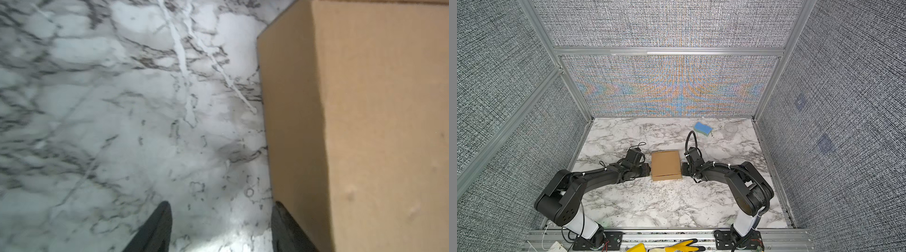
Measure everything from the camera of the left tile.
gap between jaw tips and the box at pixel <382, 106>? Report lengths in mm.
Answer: Approximately 85 millimetres
